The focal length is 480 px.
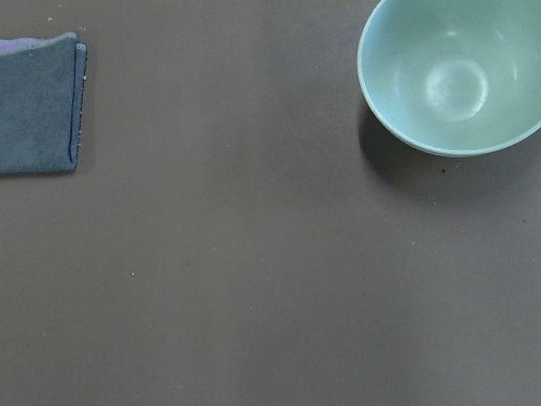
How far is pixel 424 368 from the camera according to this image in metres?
0.338

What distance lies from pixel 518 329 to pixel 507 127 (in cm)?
13.9

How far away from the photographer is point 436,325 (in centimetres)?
34.1

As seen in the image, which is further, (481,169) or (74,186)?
(74,186)

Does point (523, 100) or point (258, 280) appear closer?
point (523, 100)

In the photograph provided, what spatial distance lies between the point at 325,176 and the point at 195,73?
5.74 inches

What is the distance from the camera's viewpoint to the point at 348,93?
38.4 cm

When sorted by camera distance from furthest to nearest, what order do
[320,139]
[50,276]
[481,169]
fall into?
[50,276], [320,139], [481,169]

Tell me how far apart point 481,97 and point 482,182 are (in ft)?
0.207

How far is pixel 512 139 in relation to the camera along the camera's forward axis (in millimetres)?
296

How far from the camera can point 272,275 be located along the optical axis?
14.72 inches

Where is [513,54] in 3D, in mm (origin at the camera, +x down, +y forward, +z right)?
(-106, 338, 173)

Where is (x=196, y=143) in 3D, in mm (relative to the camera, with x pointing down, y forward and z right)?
(-50, 406, -62)

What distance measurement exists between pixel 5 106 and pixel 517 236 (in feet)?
1.454

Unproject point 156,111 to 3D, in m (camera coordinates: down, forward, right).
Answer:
(-0.079, 0.420, -0.098)

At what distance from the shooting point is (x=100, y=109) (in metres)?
0.433

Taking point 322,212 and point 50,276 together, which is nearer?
point 322,212

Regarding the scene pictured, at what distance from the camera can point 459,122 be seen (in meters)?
0.353

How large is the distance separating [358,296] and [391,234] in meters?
0.052

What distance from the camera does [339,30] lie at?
394mm

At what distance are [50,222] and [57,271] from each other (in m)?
0.043

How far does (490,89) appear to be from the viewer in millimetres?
350

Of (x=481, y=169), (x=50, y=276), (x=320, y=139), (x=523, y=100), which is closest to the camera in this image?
(x=523, y=100)
